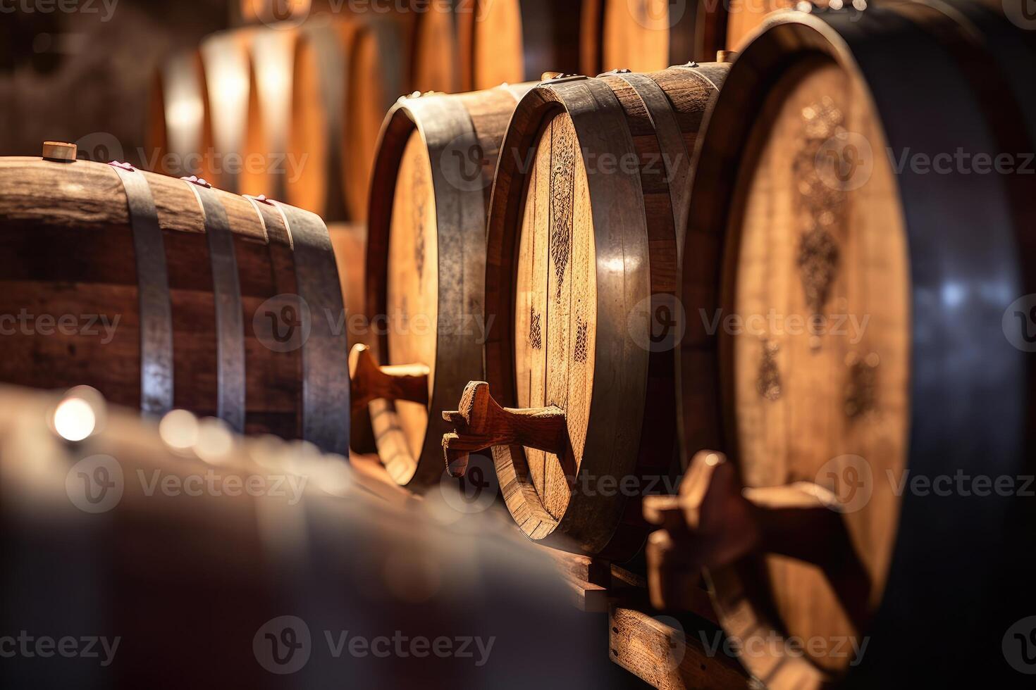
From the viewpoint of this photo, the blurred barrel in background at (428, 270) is 2.5 meters away.
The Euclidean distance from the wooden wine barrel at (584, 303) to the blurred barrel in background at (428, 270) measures 0.6 meters.
